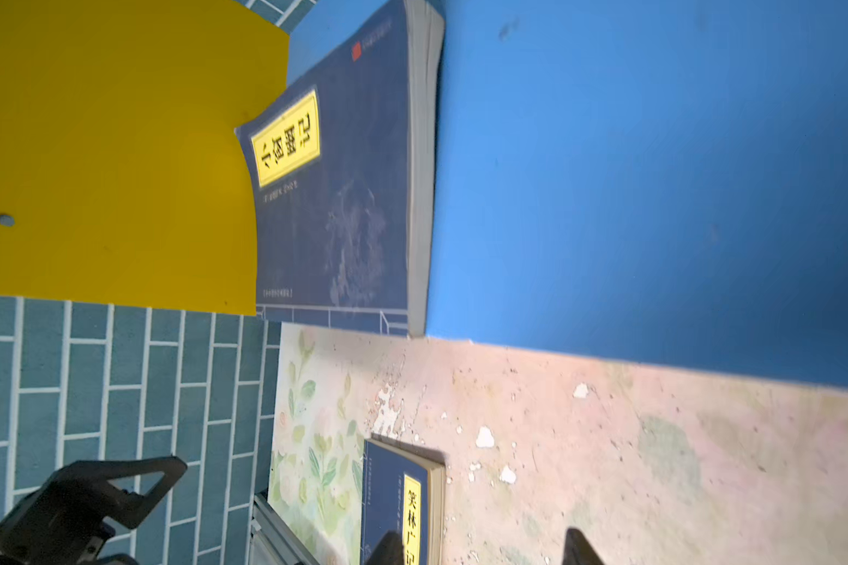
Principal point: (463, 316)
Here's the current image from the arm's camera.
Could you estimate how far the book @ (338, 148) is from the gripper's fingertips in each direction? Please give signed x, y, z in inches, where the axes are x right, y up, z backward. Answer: (-2.6, 5.4, -3.3)
